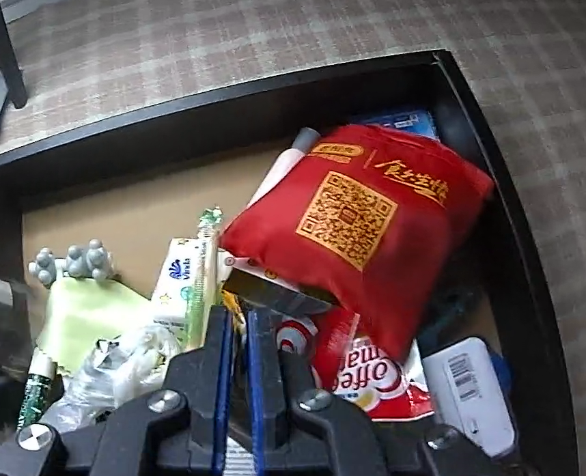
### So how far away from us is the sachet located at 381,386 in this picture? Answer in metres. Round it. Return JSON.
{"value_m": 0.17}

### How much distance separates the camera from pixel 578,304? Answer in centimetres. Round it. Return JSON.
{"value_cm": 23}

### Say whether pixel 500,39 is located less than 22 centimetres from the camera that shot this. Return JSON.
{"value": false}

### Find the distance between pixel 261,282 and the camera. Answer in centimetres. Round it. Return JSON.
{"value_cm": 18}

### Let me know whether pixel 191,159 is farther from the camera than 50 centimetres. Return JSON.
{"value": false}

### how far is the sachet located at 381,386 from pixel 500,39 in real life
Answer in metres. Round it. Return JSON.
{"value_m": 0.29}

